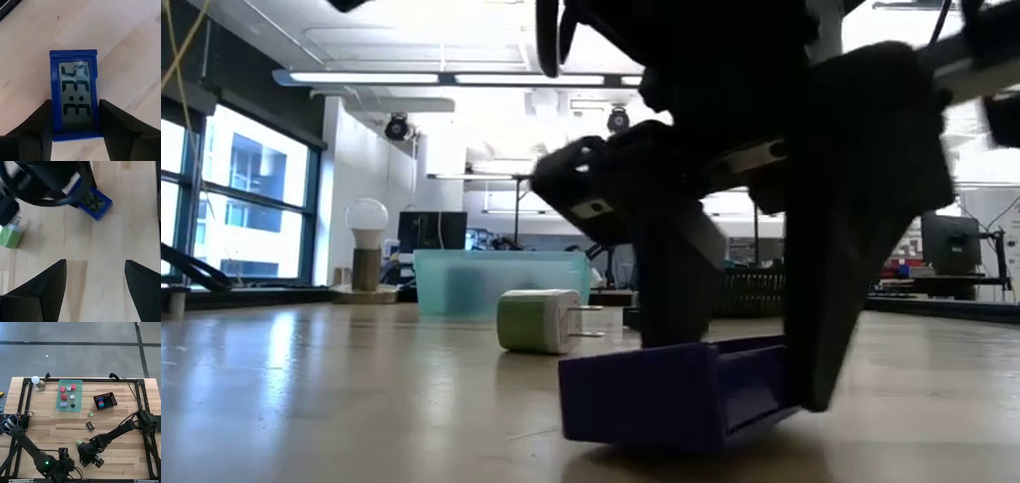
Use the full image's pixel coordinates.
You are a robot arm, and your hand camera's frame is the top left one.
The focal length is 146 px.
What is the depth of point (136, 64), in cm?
10.6
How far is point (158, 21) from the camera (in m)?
0.107
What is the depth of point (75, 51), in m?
0.100
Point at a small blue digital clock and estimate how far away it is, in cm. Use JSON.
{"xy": [75, 91], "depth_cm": 10.1}
